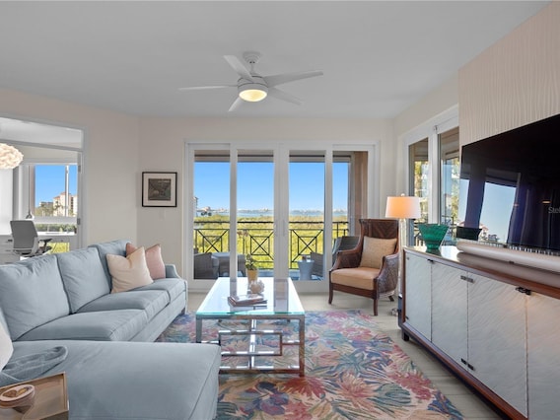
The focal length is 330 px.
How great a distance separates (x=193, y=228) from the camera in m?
4.98

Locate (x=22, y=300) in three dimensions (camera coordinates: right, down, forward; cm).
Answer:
(-166, 58, 204)

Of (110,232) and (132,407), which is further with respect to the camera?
(110,232)

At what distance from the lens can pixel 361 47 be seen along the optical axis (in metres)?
2.74

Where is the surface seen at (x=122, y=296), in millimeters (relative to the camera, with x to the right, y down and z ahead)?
(-1365, 748, 2785)

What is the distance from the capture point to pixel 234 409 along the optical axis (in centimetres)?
196

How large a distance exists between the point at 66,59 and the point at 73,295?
83.0 inches

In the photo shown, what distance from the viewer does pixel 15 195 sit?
536cm

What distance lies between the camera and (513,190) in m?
2.12

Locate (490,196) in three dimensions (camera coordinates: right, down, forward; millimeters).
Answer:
(1475, -94, 2351)

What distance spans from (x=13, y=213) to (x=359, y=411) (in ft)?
20.5

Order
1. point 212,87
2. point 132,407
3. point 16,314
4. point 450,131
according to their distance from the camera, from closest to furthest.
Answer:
point 132,407 → point 16,314 → point 212,87 → point 450,131

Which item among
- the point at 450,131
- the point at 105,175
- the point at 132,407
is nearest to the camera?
the point at 132,407

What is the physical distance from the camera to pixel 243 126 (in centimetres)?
485

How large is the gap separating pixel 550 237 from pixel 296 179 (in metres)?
3.41

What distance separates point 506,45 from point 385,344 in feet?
8.66

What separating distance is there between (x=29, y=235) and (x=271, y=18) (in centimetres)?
523

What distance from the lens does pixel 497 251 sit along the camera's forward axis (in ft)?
7.25

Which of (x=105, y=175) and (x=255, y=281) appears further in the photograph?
(x=105, y=175)

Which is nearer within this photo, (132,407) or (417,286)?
(132,407)

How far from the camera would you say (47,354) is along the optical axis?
63.9 inches

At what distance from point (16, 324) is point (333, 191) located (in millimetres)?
4002

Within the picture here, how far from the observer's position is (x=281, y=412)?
1.94 metres
